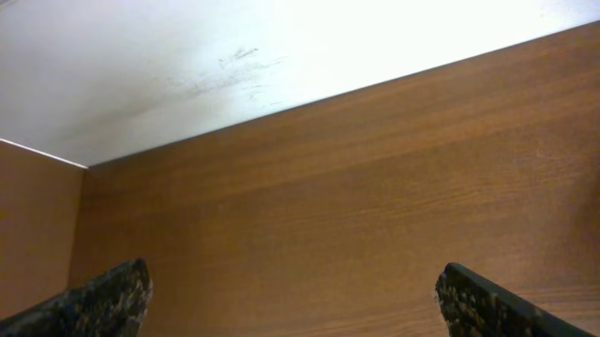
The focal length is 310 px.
distance camera to pixel column 317, row 65 (meters): 0.516
pixel column 486, row 105 depth (meters): 0.505
sensor-to-pixel column 517, row 241 distance (meters): 0.429
distance between pixel column 517, row 241 and pixel column 486, row 105 (meters): 0.224
pixel column 222, row 186 → pixel column 565, row 306 length (meters): 0.562
